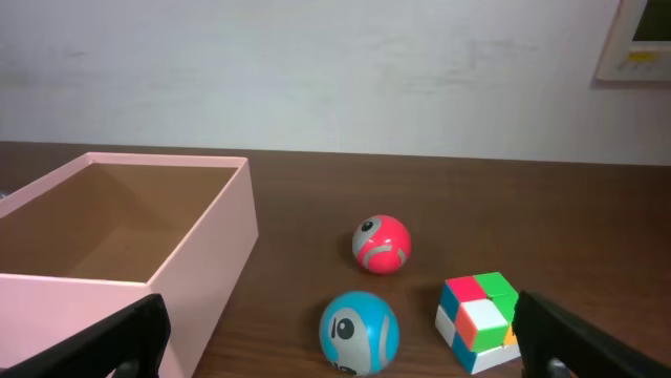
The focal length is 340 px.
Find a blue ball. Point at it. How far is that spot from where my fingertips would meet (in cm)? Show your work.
Where the fingertips would meet: at (331, 312), depth ~ 9.5 cm
Blue ball: at (360, 324), depth ~ 23.4 cm
Forward = object depth - fingertip depth = 23.4 - 9.5 = 13.9 cm
Right of the fingertips ~ 1.9 cm
Down from the fingertips ~ 6.0 cm
Distance = sqrt(forward**2 + right**2 + down**2) = sqrt(13.9**2 + 1.9**2 + 6.0**2) = 15.3 cm
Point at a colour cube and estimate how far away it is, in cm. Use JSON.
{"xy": [478, 299], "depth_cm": 25.9}
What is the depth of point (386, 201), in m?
0.486
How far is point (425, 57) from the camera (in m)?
0.548
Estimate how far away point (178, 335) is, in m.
0.234
